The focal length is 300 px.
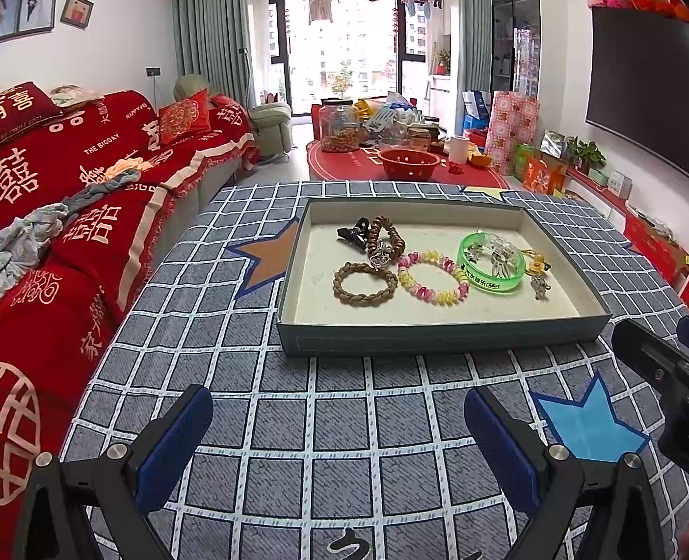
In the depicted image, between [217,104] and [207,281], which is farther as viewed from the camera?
[217,104]

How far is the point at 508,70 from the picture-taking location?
2185mm

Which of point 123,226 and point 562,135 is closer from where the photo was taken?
point 123,226

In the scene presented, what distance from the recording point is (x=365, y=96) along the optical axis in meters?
4.026

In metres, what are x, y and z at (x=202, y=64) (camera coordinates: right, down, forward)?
(-1.484, -2.347, 2.380)

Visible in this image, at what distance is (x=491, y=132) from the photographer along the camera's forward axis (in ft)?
7.143

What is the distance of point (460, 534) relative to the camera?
0.112 meters

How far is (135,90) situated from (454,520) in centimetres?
297.1

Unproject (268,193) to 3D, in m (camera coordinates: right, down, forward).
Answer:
(-0.123, -0.143, 0.472)

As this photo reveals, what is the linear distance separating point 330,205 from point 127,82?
8.572 ft

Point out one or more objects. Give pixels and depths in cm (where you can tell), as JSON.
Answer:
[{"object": "pink-yellow bead bracelet", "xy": [433, 277]}, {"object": "cluttered red round table", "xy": [343, 165], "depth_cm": 96.7}, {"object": "brown braided bracelet", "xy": [364, 282]}, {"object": "grey-green tray", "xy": [442, 339], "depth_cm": 20.1}, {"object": "orange star", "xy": [266, 259], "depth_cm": 32.0}, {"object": "red-covered sofa", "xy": [83, 267], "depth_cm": 59.2}]

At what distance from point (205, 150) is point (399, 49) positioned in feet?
12.726

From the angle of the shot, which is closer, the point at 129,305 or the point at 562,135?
the point at 129,305

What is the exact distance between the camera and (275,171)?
90.48 inches

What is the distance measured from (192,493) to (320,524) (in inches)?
3.16

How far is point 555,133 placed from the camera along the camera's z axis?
195.8cm

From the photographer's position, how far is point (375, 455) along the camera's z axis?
0.515 ft

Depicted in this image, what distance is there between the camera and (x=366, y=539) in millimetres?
116
